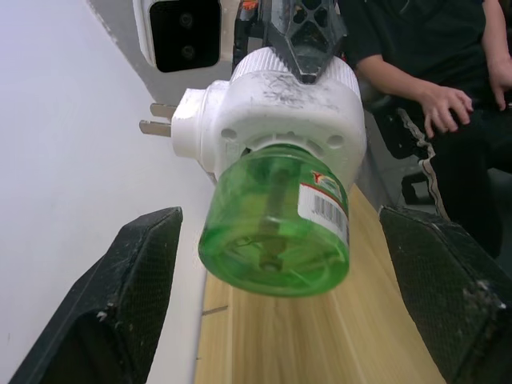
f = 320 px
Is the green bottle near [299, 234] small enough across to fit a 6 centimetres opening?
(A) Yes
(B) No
(A)
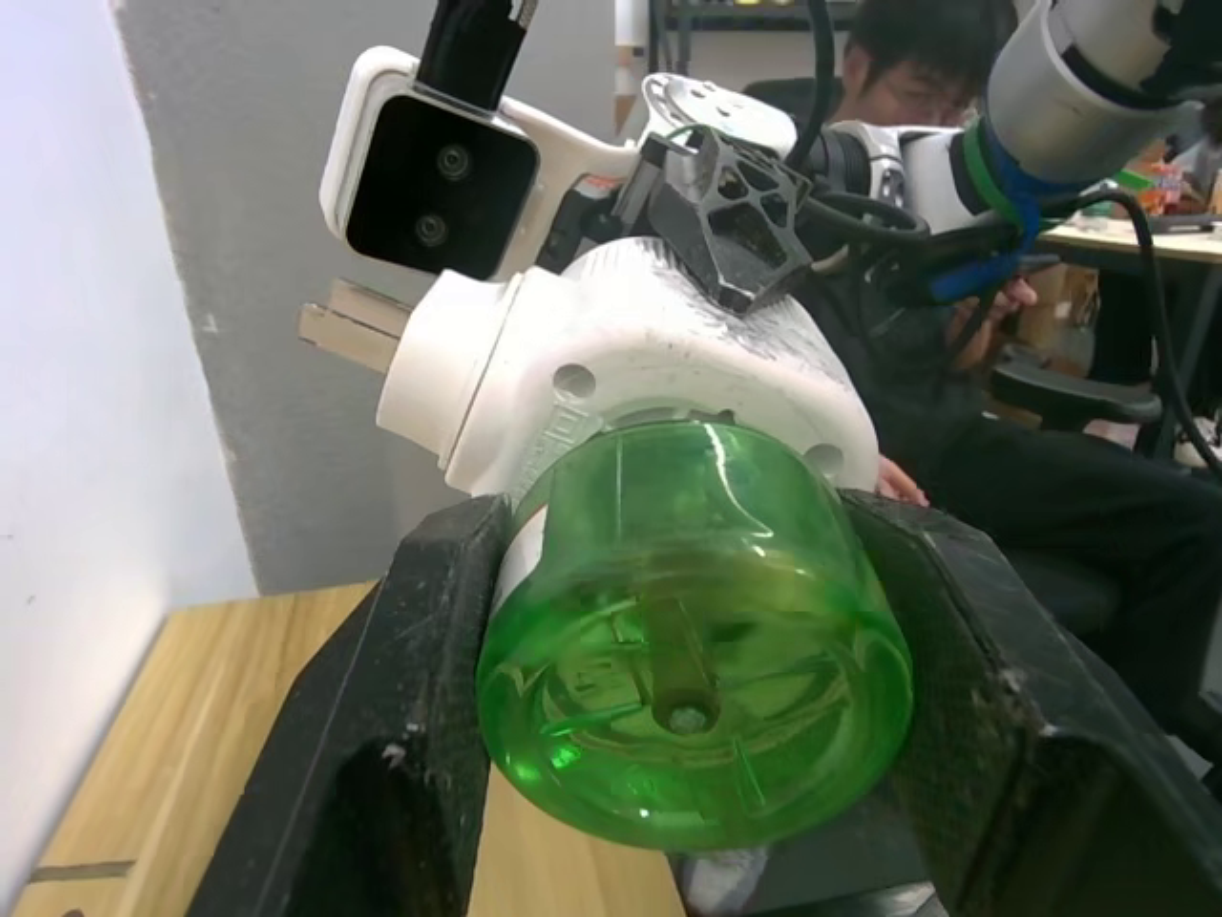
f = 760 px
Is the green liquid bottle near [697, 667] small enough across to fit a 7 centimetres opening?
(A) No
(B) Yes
(B)
